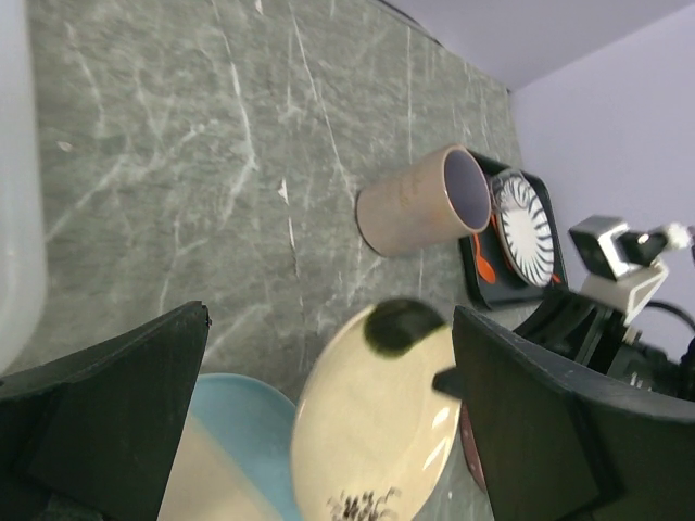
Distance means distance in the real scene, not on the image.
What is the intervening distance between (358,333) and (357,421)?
0.189ft

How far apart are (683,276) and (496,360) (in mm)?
789

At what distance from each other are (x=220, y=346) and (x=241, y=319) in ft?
0.092

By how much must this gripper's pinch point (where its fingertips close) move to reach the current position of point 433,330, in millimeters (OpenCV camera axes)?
(65, 28, 139)

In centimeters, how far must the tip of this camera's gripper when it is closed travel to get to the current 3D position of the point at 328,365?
8.5

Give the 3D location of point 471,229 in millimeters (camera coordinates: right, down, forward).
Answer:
(118, -32, 399)

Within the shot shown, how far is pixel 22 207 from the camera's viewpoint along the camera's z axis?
15.3 centimetres

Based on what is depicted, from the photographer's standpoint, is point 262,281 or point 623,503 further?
point 262,281

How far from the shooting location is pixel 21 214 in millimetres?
153

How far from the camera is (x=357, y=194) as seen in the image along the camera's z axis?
0.475m

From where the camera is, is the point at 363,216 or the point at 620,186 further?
the point at 620,186

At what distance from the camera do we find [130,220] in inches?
11.81

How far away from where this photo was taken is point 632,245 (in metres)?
0.281

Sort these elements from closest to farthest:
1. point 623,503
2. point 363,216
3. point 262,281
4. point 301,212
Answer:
point 623,503
point 262,281
point 301,212
point 363,216

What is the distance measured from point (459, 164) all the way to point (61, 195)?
338 millimetres

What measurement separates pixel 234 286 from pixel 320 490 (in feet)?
0.572

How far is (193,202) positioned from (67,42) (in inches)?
5.35

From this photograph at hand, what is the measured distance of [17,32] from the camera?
0.536 ft

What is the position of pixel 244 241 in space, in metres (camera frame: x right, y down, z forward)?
(-0.086, -0.019, 0.361)

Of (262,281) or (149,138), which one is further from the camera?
(262,281)

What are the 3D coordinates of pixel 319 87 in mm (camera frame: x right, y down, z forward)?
(-29, -194, 467)

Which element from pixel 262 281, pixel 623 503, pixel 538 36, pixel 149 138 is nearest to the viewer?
pixel 623 503

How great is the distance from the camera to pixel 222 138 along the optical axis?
366 mm

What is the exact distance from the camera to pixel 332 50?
0.495 m

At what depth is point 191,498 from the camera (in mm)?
283

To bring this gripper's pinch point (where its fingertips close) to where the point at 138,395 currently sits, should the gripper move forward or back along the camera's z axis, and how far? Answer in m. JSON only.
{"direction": "back", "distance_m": 0.049}

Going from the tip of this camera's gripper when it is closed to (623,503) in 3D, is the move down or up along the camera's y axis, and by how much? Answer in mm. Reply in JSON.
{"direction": "down", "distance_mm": 17}
